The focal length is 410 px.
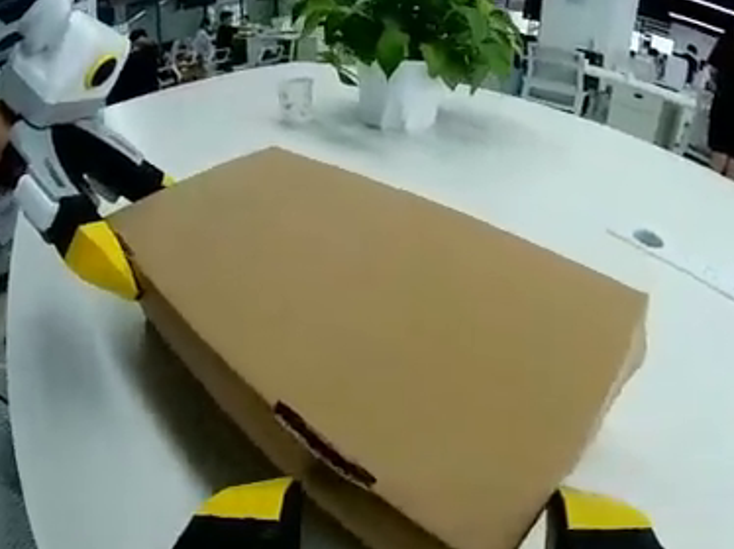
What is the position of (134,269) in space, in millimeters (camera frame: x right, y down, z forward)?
(-128, -4, 202)

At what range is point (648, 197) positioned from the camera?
1.677 feet

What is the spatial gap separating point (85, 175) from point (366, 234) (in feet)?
0.74

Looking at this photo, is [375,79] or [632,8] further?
[632,8]

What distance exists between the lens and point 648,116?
2273 mm

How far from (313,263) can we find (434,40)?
0.52 meters

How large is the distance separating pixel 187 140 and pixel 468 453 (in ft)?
2.52

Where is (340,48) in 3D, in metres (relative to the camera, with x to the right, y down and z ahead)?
(-0.054, -0.379, 0.622)

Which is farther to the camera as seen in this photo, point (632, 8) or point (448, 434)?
point (632, 8)

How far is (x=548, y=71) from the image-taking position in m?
2.73

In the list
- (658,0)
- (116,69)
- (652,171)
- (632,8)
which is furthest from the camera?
(658,0)

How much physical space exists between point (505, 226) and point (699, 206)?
0.40 metres

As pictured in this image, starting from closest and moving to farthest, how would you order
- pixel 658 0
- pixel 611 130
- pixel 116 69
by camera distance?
pixel 116 69 < pixel 611 130 < pixel 658 0

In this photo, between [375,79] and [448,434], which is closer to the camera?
[448,434]

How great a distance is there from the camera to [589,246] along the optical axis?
1.261ft

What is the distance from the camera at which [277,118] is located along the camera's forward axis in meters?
0.79

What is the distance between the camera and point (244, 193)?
10.03 inches

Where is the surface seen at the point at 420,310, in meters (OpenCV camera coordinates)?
(0.020, 0.013, 0.151)

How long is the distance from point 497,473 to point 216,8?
23.979ft

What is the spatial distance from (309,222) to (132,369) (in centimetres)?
16.6

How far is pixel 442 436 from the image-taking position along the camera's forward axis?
0.348 ft

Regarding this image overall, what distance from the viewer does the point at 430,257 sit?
0.590 ft

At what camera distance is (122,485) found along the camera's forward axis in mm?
182
